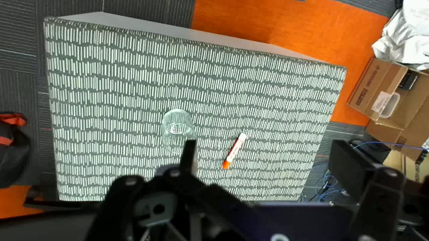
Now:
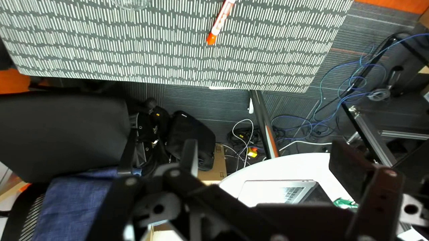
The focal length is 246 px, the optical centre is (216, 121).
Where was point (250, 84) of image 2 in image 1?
[254, 196]
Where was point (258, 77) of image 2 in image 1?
[261, 190]
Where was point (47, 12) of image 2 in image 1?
[103, 152]
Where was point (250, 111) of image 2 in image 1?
hidden
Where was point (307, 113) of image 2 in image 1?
hidden
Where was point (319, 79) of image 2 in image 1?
hidden
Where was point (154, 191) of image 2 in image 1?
on the gripper
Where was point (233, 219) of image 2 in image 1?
on the gripper
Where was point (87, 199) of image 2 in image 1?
out of view
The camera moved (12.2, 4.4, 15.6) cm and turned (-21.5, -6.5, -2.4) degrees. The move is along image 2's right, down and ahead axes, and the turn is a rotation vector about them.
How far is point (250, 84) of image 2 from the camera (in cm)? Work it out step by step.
Match in image 1: (254, 196)
Lens distortion: small
With the camera's turn undone = (254, 196) rotated by (21.5, 6.5, 2.4) degrees = (280, 104)
Shift in x = 280 - 250 = 30 px
Pixels from centre = 280 - 216 = 64 px
Depth = (focal length * move right - pixels from centre * move ahead) / shift = (246 * 12.2 - 64 * 15.6) / 30 = (3001.2 - 998.4) / 30 = 2002.8 / 30 = 66.8 cm
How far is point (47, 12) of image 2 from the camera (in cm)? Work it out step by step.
Match in image 1: (103, 152)
Lens distortion: small
With the camera's turn undone = (103, 152) rotated by (21.5, 6.5, 2.4) degrees = (134, 55)
Shift in x = 134 - 47 = 87 px
Pixels from centre = 134 - 216 = -82 px
Depth = (focal length * move right - pixels from centre * move ahead) / shift = (246 * 12.2 - (-82) * 15.6) / 87 = (3001.2 - (-1279.2)) / 87 = 4280.4 / 87 = 49.2 cm
